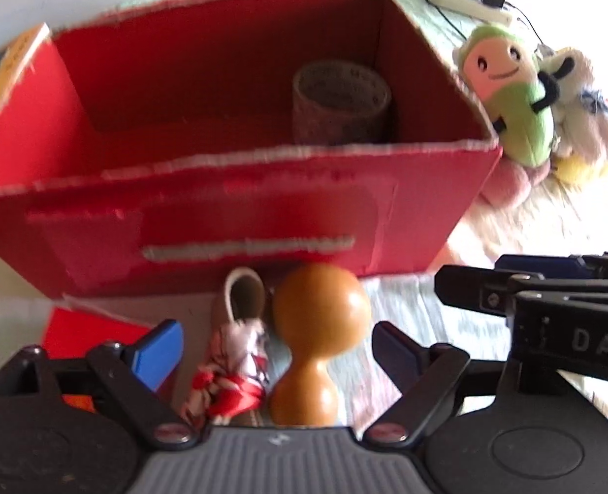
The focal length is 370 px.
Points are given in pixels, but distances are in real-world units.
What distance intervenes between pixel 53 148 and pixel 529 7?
98.6 cm

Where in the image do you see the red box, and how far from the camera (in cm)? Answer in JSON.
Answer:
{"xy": [221, 215], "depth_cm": 17.0}

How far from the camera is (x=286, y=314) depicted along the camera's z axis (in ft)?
0.66

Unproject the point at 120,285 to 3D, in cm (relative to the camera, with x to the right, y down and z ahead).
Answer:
(-12.4, 2.7, 22.5)

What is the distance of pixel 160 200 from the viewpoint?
151mm

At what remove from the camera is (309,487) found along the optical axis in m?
0.05

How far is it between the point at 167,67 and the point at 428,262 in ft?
0.89

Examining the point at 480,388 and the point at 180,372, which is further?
the point at 180,372

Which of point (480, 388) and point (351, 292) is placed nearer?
point (480, 388)

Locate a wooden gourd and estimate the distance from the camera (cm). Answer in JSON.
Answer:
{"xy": [314, 332], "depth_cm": 19.7}

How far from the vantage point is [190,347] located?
0.23 m

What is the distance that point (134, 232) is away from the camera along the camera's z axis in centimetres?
17.2

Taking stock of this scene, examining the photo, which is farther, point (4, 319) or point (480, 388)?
point (4, 319)

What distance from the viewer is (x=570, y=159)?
28.6cm

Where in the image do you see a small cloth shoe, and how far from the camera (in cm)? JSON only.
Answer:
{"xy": [239, 343], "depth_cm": 19.1}

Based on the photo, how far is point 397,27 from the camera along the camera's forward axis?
0.24 meters

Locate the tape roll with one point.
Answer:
(339, 104)

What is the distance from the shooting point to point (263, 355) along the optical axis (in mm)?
198

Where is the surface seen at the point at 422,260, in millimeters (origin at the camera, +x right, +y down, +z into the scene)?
(83, 10, 249)

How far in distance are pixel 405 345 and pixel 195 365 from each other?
161 mm

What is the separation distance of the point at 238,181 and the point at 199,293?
0.12 metres
